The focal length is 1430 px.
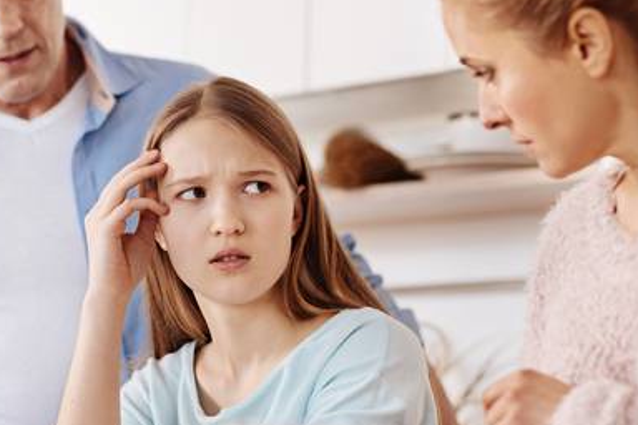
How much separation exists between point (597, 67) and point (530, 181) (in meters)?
1.61

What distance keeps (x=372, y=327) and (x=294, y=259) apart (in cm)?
16

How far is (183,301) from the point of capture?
178 cm

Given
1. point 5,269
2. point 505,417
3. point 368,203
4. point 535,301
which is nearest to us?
point 505,417

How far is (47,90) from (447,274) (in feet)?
3.63

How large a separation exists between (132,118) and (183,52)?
123 centimetres

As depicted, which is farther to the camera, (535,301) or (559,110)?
(535,301)

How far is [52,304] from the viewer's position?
2237 mm

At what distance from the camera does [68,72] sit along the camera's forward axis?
2488 millimetres

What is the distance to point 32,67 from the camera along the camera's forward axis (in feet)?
7.52

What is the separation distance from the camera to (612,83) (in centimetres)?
122

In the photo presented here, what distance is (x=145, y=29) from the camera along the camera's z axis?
3668 mm

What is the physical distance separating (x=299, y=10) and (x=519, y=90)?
219 centimetres

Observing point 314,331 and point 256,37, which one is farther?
point 256,37

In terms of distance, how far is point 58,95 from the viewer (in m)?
2.44

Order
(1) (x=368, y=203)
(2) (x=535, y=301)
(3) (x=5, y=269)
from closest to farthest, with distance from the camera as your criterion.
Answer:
(2) (x=535, y=301) < (3) (x=5, y=269) < (1) (x=368, y=203)

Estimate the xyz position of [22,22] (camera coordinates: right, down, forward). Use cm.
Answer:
(-47, -30, 226)

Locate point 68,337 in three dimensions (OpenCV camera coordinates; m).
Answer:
(-0.39, 0.20, 2.22)

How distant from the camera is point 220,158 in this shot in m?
1.65

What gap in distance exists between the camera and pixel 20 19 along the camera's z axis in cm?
226

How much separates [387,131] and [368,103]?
0.27ft

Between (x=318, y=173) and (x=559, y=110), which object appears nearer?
(x=559, y=110)

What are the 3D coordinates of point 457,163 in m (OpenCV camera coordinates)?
(0.28, -0.10, 2.91)
